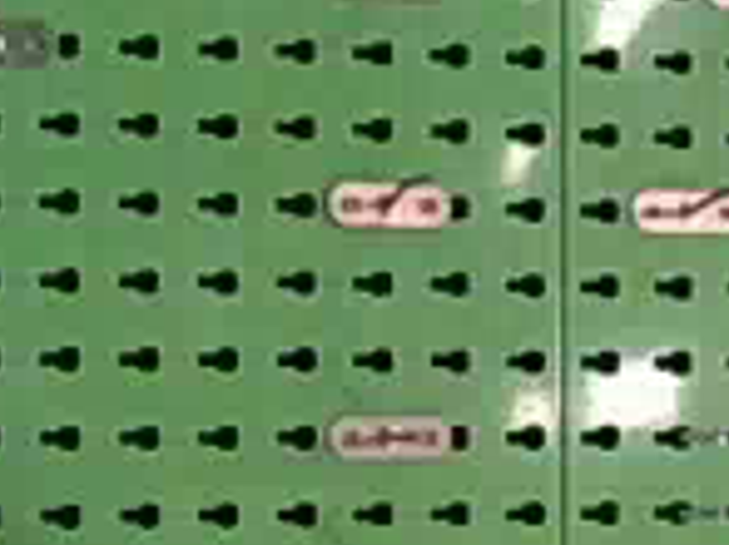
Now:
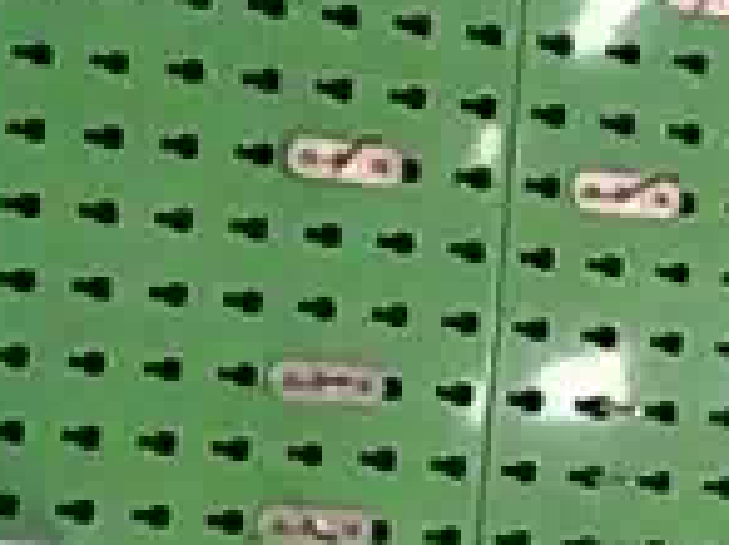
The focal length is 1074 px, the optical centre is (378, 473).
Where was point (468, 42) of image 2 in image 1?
[509, 67]
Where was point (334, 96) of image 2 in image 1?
[373, 138]
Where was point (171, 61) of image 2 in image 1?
[201, 119]
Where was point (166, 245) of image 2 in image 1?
[211, 309]
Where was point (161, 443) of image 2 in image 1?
[223, 516]
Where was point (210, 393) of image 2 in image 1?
[271, 459]
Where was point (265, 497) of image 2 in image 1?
out of view
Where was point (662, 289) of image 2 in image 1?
out of view
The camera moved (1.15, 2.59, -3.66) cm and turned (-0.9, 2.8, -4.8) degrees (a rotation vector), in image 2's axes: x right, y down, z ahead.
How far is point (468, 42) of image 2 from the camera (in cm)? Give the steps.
In image 1: (509, 67)
Lens distortion: small
With the camera's turn undone = (509, 67) rotated by (0.9, -2.8, 4.8) degrees = (491, 60)
Shift in x = 491 − 468 = 23 px
Pixels from centre = 491 − 378 = 113 px
Depth = (focal length × move right − pixels from centre × move ahead) ÷ shift = (1074 × 1.15 − 113 × (-3.66)) ÷ 23 = (1235.1 − (-413.58)) ÷ 23 = 1648.68 ÷ 23 = 71.7 cm
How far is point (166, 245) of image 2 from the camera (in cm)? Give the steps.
In image 1: (211, 309)
Lens distortion: small
With the camera's turn undone = (211, 309) rotated by (0.9, -2.8, 4.8) degrees = (172, 274)
Shift in y = 274 − 245 = 29 px
Pixels from centre = 274 − 473 = -199 px
Depth = (focal length × move down − pixels from centre × move ahead) ÷ shift = (1074 × 2.59 − (-199) × (-3.66)) ÷ 29 = (2781.66 − 728.34) ÷ 29 = 2053.32 ÷ 29 = 70.8 cm
